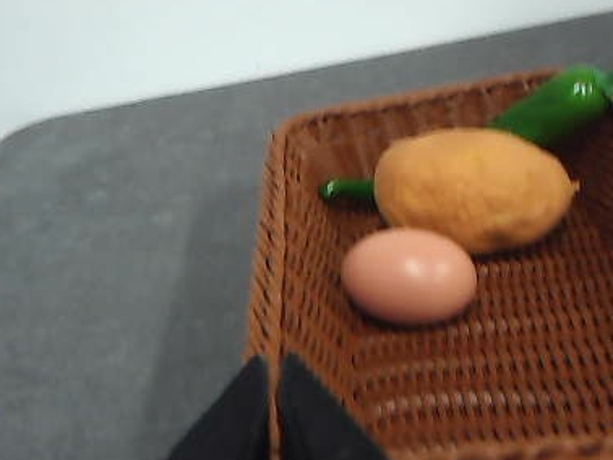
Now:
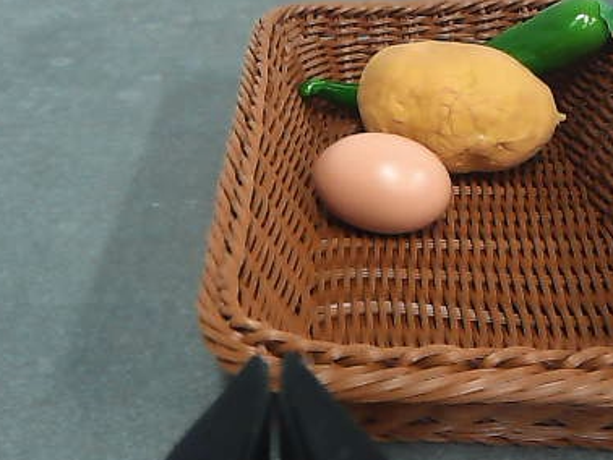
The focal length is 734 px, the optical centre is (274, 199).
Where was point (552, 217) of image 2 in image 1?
[584, 285]
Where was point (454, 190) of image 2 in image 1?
[483, 271]
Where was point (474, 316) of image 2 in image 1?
[519, 400]
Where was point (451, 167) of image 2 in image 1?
[475, 250]
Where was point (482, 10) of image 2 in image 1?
[483, 92]
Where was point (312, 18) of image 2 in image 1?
[322, 124]
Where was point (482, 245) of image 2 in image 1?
[518, 324]
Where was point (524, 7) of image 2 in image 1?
[524, 83]
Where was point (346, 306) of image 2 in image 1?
[390, 406]
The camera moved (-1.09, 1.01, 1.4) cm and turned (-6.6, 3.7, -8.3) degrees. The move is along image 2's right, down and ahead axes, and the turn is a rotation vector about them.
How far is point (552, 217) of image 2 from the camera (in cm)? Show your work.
In image 1: (584, 285)
Lens distortion: small
With the camera's turn undone = (584, 285) rotated by (6.6, -3.7, 8.3) degrees = (518, 238)
Disparity in x = 518 - 552 = -34 px
Pixels from centre = 518 - 274 = 244 px
Depth = (focal length × move right - pixels from centre × move ahead) / disparity = (734 × (-1.09) - 244 × 1.4) / (-34) = (-800.06 - 341.6) / (-34) = -1141.66 / (-34) = 33.6 cm
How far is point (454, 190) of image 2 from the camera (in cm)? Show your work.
In image 1: (483, 271)
Lens distortion: small
With the camera's turn undone = (483, 271) rotated by (6.6, -3.7, 8.3) degrees = (425, 211)
Disparity in x = 425 - 454 = -29 px
Pixels from centre = 425 - 274 = 151 px
Depth = (focal length × move right - pixels from centre × move ahead) / disparity = (734 × (-1.09) - 151 × 1.4) / (-29) = (-800.06 - 211.4) / (-29) = -1011.46 / (-29) = 34.9 cm
